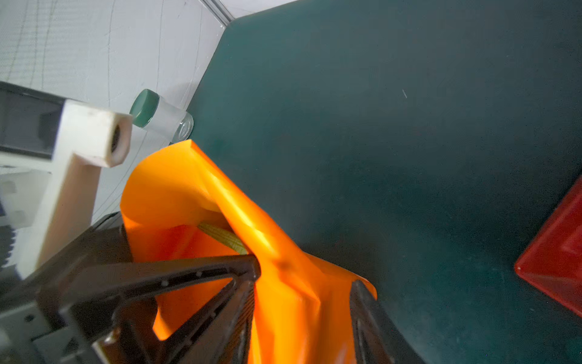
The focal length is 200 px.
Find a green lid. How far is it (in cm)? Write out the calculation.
Position in the image: (144, 106)
Edges: (135, 125), (152, 91)
Span in the image = sqrt((152 - 135)^2 + (125 - 91)^2) = 38 px
True span ≈ 8.0 cm
Distance from the camera = focal length * true span / span in the image = 200 * 8.0 / 38 = 42.1 cm
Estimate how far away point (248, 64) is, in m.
0.489
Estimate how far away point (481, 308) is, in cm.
16.3
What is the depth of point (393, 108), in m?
0.255
